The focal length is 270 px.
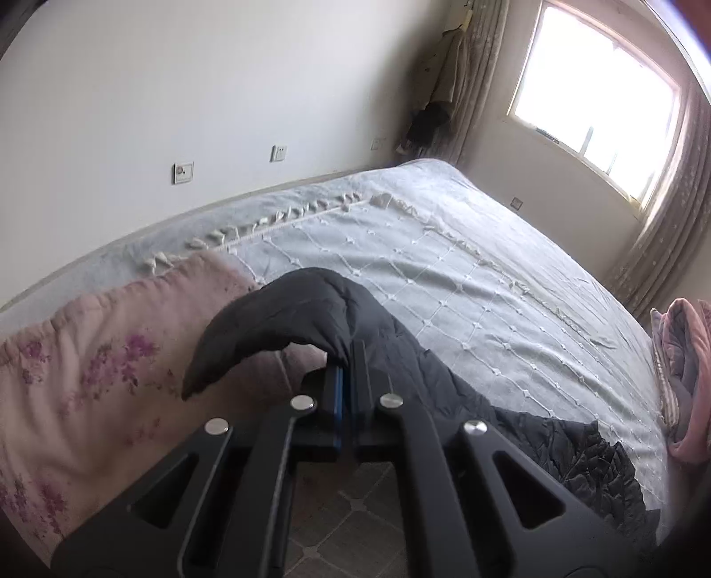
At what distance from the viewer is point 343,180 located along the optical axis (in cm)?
68.1

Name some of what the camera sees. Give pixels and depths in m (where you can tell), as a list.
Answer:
- light grey-blue tufted cover (444, 266): 0.519 m
- pink floral pillow (89, 378)

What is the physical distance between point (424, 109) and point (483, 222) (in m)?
1.223

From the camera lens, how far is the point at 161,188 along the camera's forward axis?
823 mm

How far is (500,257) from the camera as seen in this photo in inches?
24.84

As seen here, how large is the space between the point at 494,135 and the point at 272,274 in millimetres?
1960

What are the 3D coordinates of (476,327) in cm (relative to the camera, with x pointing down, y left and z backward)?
(7.8, -22.3, -41.8)

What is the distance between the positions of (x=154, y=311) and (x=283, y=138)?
1135mm

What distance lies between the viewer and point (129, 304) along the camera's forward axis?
21.3 cm

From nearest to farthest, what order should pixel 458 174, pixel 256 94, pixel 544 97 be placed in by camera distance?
pixel 256 94
pixel 458 174
pixel 544 97

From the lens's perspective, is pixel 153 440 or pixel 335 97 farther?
pixel 335 97

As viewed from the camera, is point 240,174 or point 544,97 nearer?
point 240,174

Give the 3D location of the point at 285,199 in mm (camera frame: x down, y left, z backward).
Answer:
(-166, 120, -536)

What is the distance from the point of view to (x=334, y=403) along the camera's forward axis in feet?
0.253

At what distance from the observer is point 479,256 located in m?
0.594

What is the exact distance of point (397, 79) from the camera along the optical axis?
1.341 metres

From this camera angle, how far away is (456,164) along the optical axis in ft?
5.631

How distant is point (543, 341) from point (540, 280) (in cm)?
26.1
